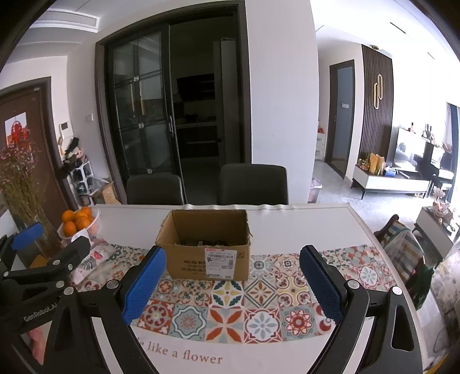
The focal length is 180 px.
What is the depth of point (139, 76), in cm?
125.9
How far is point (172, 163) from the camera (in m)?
1.753
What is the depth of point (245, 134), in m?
1.443
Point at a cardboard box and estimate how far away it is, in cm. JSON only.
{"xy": [205, 255], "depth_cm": 40.9}
